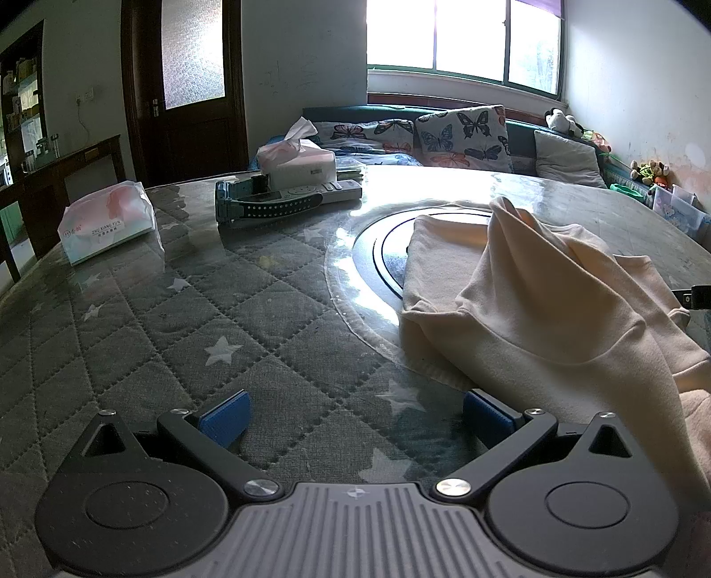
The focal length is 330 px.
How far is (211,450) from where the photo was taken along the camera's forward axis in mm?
72

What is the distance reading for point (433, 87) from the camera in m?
2.215

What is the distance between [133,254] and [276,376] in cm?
25.3

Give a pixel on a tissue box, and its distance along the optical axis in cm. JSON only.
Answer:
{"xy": [297, 161], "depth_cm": 37.7}

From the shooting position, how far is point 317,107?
1.768 m

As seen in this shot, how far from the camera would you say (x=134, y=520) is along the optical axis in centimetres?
4.1

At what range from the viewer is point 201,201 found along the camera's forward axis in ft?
1.348

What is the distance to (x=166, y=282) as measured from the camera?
24.8 cm

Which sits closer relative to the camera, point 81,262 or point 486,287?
point 486,287

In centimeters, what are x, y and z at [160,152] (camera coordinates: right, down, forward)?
(-148.1, -119.7, 192.5)

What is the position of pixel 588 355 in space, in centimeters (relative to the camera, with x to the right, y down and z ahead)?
(12.8, 2.4, 15.0)

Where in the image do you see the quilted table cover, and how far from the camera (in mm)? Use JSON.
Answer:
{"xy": [177, 320], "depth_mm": 208}

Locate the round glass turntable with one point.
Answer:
(377,250)

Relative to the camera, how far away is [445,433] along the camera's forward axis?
0.474ft

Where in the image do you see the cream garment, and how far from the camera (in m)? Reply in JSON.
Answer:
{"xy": [547, 311], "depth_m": 0.181}

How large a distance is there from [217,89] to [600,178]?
2863mm

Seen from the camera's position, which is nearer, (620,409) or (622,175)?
(620,409)

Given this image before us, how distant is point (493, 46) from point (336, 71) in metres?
1.732

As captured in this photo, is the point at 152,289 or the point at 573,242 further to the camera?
the point at 152,289

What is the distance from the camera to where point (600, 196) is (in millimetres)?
526

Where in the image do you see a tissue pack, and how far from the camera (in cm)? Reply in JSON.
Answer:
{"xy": [107, 224], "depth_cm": 28.8}

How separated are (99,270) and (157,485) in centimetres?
32.7
